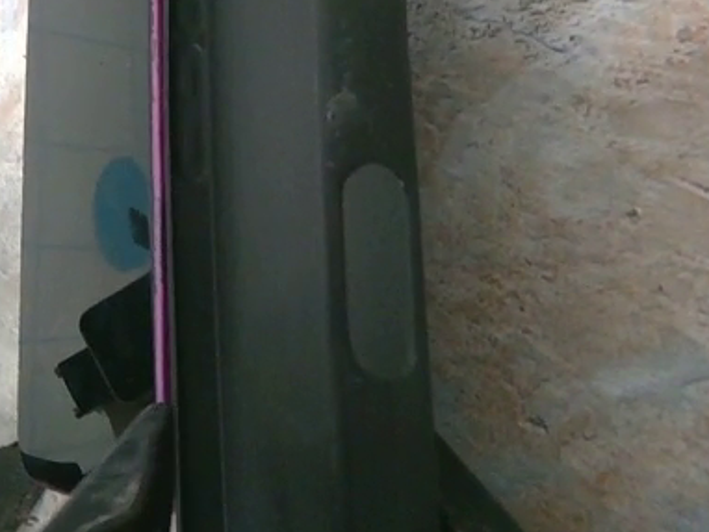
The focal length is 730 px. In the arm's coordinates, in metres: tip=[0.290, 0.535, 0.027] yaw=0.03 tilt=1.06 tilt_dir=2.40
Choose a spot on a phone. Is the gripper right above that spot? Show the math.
Phone: at (95, 225)
Where the gripper would land: (357, 434)
Error right in the image ≈ -0.062 m
Error up in the image ≈ 0.036 m
Image right, in the arm's axes = (cos(yaw), sin(yaw)) = (cos(0.03), sin(0.03)) = (1.000, 0.030)
Image up, in the arm's axes = (-sin(yaw), cos(yaw)) = (-0.030, 1.000)
Move = error right * image right + error up * image up = -0.062 * (1.000, 0.030) + 0.036 * (-0.030, 1.000) = (-0.063, 0.034) m
New position = tip + move = (0.290, 0.535) + (-0.063, 0.034) = (0.227, 0.569) m
Length of the move = sqrt((-0.063)^2 + 0.034^2) = 0.072 m
Lined up (within 0.02 m)? 0.072 >= 0.02, so no
